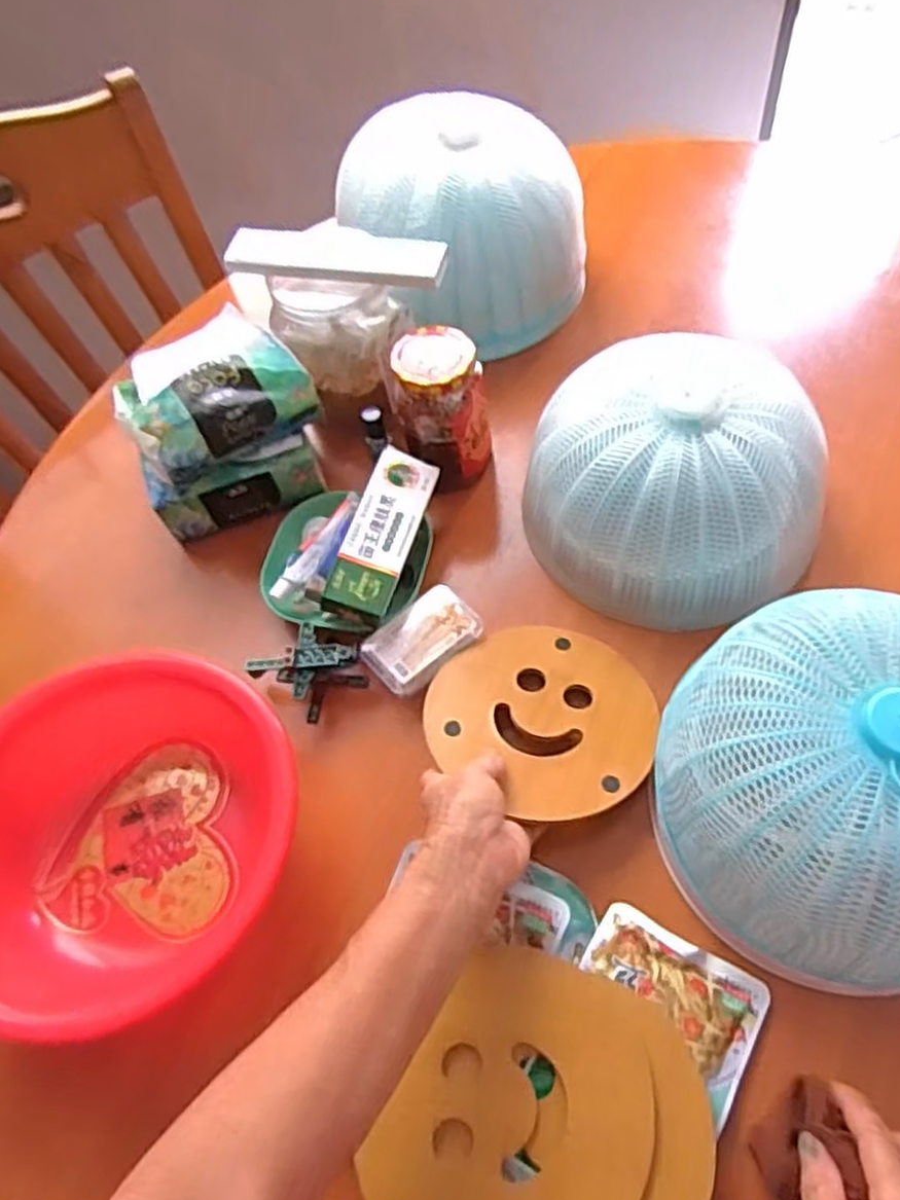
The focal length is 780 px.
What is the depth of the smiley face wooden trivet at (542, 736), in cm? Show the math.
Edges: (422, 726), (659, 726)
Actual size ≈ 16.7 cm
Size in pixels = 659 − 422 = 237 px
Depth = focal length × actual size ÷ size in pixels = 780 × 16.7 ÷ 237 = 55.0 cm
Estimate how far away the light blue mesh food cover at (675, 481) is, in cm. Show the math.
Edges: (525, 481), (825, 481)
Actual size ≈ 22.9 cm
Size in pixels = 825 − 525 = 300 px
Depth = focal length × actual size ÷ size in pixels = 780 × 22.9 ÷ 300 = 59.5 cm
